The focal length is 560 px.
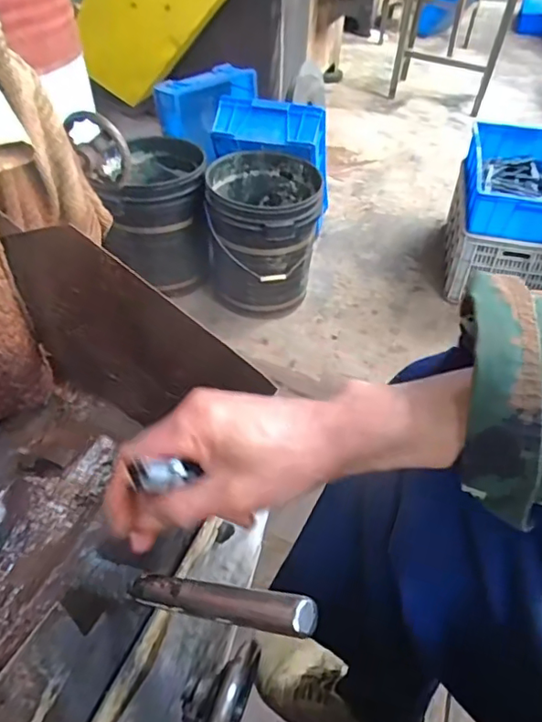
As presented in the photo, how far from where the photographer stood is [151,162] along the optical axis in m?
2.012

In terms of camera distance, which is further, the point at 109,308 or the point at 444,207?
the point at 444,207

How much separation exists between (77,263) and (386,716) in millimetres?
533

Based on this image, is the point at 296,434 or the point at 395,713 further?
the point at 395,713

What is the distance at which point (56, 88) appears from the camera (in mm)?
1763

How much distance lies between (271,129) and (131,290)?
1.513m

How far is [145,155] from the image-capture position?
6.562 ft

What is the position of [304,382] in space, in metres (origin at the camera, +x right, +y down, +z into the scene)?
(0.104, 0.066, 1.693)

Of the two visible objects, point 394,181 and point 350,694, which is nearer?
point 350,694

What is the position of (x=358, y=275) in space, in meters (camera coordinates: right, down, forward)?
(0.342, -0.336, 2.156)

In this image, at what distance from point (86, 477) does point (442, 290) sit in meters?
1.877

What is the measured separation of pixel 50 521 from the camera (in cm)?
39.5

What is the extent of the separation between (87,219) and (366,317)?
135.4cm

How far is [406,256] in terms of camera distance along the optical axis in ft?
7.310

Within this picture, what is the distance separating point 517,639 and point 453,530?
71 mm

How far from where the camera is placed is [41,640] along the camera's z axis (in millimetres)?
327

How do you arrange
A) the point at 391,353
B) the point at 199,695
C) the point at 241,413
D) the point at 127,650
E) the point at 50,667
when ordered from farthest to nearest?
the point at 391,353 → the point at 199,695 → the point at 127,650 → the point at 50,667 → the point at 241,413

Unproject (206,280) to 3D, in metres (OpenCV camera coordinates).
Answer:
(-0.226, -0.282, 1.947)

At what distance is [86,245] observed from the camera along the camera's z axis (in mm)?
498

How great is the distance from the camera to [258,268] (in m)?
1.772

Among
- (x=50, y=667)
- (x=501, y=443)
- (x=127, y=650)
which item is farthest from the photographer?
(x=127, y=650)

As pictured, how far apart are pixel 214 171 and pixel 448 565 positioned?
1.690 meters

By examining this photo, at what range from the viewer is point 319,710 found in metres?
0.617
